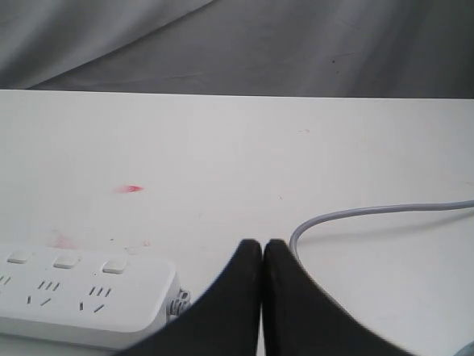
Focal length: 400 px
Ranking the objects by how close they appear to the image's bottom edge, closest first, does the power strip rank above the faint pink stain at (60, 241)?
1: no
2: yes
2: yes
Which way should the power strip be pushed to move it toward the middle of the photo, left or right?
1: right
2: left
1: right
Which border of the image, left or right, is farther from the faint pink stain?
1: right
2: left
1: right
